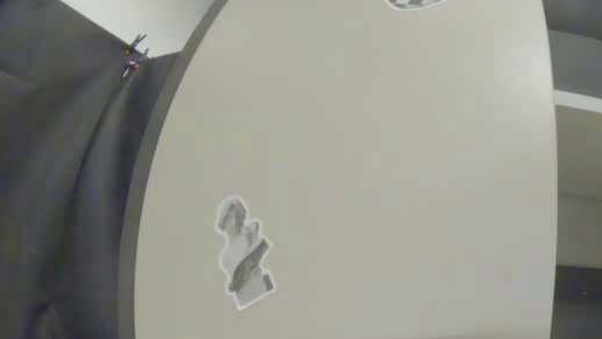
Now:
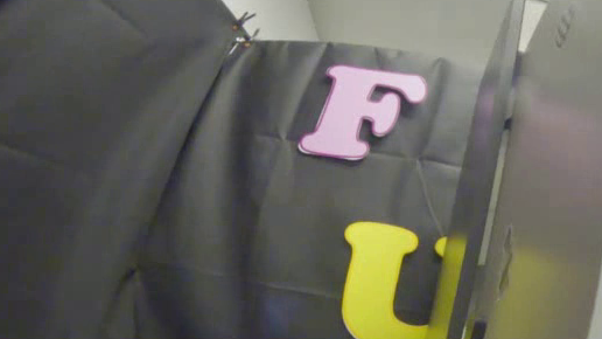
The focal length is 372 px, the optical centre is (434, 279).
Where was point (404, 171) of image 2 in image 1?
hidden
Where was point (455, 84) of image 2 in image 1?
hidden
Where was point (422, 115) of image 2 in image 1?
hidden
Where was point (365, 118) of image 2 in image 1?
hidden
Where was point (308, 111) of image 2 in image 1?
hidden
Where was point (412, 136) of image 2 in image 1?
hidden
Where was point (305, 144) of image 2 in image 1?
hidden
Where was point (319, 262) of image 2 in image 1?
hidden
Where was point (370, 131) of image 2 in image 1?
hidden
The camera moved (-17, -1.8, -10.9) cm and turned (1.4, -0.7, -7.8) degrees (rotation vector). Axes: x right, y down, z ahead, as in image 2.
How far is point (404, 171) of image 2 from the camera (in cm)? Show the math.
In image 1: hidden, so can't triangulate
Estimated depth ≈ 66.8 cm
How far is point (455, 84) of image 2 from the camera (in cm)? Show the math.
In image 1: hidden, so can't triangulate
Estimated depth ≈ 69.4 cm
